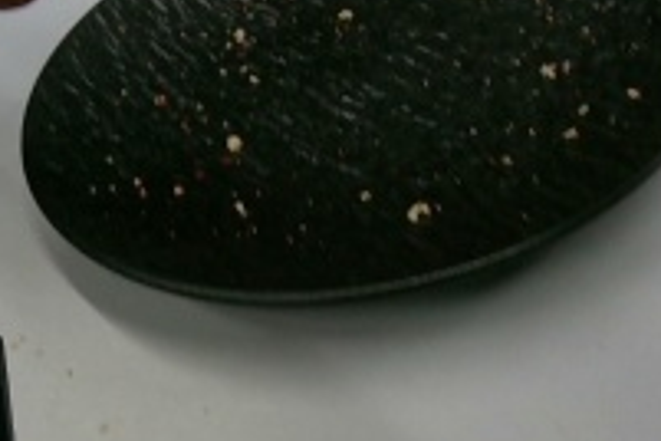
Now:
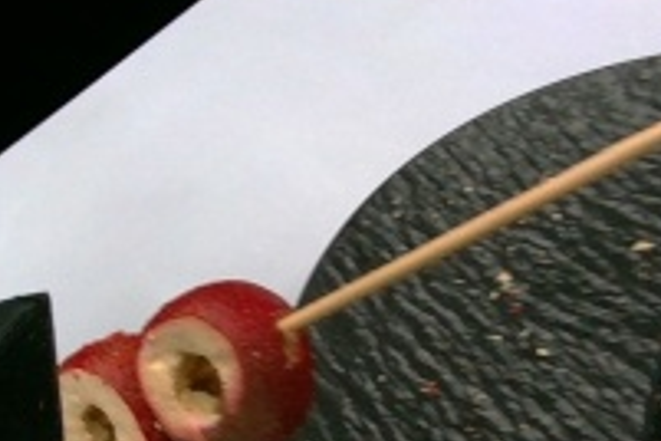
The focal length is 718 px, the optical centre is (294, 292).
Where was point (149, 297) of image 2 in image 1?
out of view
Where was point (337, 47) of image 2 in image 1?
out of view
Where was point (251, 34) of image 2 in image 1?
out of view
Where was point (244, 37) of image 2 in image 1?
out of view
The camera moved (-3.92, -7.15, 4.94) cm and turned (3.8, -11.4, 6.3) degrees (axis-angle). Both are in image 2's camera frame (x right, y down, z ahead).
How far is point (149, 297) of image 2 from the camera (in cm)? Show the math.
Same point in image 1: out of view, so can't triangulate
Depth by eye ≈ 30.0 cm
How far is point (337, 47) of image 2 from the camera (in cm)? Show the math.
Same point in image 1: out of view, so can't triangulate
Depth by eye ≈ 36.8 cm
